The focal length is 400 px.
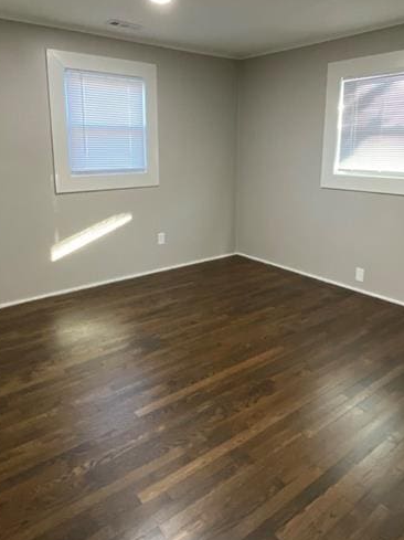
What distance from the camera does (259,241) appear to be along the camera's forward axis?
15.6 ft

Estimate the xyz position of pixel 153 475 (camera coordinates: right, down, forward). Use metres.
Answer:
(-0.20, 0.87, 1.85)

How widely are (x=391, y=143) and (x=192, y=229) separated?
2.28 m

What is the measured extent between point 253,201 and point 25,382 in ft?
10.2

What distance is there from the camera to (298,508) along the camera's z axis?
5.51 ft

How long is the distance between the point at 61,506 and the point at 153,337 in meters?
1.38

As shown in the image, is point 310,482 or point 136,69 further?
point 136,69

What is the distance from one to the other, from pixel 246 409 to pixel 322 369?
64 centimetres

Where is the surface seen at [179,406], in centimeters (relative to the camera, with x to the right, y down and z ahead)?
(-12, 72, 227)

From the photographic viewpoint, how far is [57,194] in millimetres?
3559

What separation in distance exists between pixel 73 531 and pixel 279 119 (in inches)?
151

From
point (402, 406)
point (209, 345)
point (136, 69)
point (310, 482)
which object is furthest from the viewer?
point (136, 69)

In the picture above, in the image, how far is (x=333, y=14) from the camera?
109 inches

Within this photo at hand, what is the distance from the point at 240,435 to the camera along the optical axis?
80.8 inches

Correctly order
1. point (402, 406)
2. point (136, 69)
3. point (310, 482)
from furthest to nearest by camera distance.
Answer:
1. point (136, 69)
2. point (402, 406)
3. point (310, 482)

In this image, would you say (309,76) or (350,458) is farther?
(309,76)

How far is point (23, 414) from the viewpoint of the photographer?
2.23 m

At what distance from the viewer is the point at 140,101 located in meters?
3.81

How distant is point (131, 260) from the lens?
422 centimetres

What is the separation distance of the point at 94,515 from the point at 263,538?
642 mm

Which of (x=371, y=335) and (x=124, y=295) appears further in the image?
(x=124, y=295)

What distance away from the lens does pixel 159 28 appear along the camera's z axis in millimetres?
3196

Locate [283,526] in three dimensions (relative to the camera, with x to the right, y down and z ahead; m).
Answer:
(0.31, 0.94, 1.61)
